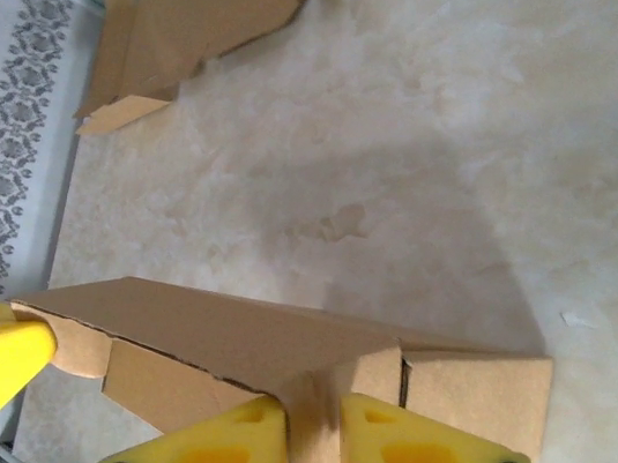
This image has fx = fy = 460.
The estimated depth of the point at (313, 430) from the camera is nine centimetres.
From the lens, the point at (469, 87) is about twenty-nine centimetres away.
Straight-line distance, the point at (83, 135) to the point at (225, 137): thirty-six centimetres.
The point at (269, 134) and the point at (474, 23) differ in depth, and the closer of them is the point at (474, 23).
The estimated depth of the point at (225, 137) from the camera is forty-five centimetres.
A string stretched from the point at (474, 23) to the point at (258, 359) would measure twenty-eight centimetres.
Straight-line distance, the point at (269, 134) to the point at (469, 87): eighteen centimetres.
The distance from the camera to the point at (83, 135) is sixty-nine centimetres.
